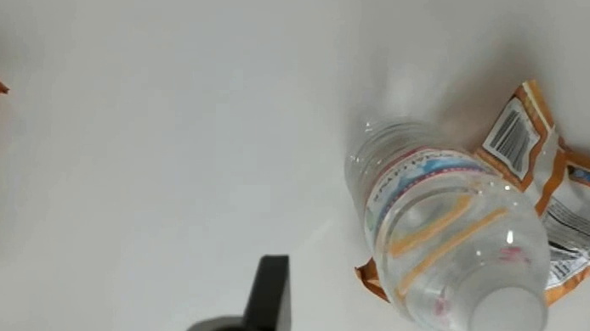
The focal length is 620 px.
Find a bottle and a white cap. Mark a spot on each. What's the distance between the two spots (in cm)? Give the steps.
Bottle: at (453, 227), depth ≈ 21.1 cm
White cap: at (506, 322), depth ≈ 19.9 cm
Gap in the image plane ≈ 3.4 cm
Depth gap = 21.1 - 19.9 = 1.2 cm
Straight-line distance = sqrt(gap in the image plane^2 + depth gap^2) = sqrt(3.4^2 + 1.2^2) = 3.6 cm
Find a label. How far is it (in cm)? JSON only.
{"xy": [423, 164], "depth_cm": 24.8}
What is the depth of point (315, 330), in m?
0.40
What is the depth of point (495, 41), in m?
0.35
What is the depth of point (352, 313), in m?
0.40
